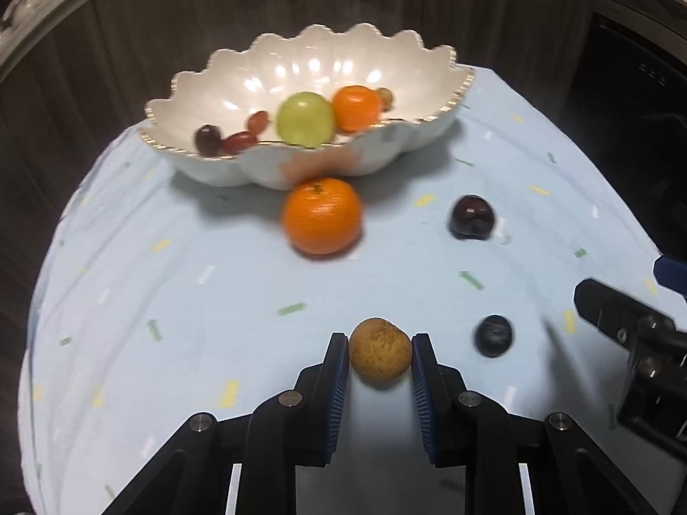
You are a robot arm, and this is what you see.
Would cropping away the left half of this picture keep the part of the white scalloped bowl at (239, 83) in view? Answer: No.
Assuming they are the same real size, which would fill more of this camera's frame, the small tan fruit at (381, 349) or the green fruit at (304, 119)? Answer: The small tan fruit.
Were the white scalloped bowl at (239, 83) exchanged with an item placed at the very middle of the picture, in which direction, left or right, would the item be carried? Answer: Left.
